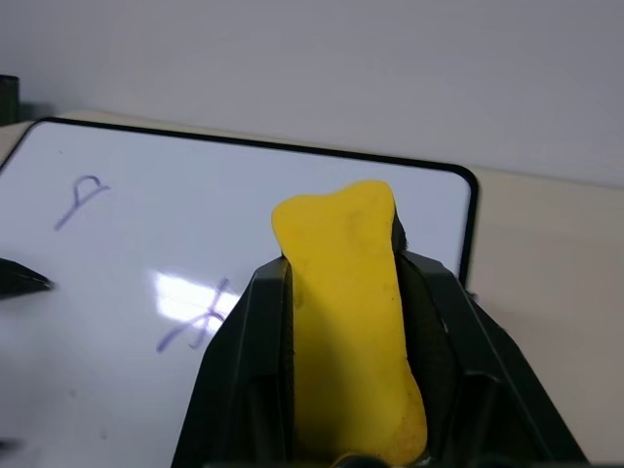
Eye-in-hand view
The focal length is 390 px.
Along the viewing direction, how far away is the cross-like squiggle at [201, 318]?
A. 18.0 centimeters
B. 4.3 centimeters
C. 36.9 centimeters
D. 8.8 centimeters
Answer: A. 18.0 centimeters
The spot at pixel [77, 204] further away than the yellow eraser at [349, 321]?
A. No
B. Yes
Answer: B. Yes
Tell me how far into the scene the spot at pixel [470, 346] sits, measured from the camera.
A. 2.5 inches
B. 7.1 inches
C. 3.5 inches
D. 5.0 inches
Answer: A. 2.5 inches
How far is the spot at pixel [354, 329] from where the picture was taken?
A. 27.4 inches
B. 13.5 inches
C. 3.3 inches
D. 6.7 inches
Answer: C. 3.3 inches
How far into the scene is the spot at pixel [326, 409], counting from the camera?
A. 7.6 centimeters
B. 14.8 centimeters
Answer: A. 7.6 centimeters
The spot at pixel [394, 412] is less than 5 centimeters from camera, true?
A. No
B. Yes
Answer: A. No
